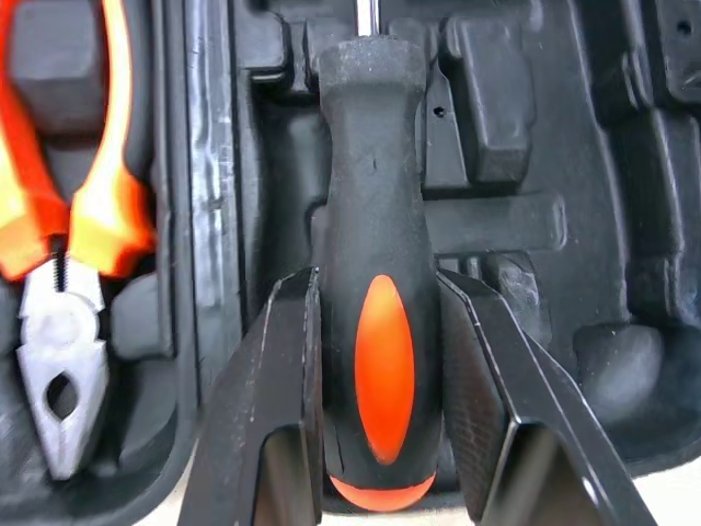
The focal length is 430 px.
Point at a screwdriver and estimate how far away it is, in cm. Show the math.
Position in the image: (378, 271)
Edges: (325, 257), (432, 254)
Apparent size = sqrt((432 - 325)^2 + (257 - 254)^2) = 107 px
True size ≈ 2.1 cm
Distance from the camera = focal length * true size / apparent size = 430 * 2.1 / 107 = 8.4 cm
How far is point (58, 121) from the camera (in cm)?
11.9
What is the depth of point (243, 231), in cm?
10.6
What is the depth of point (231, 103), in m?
0.106
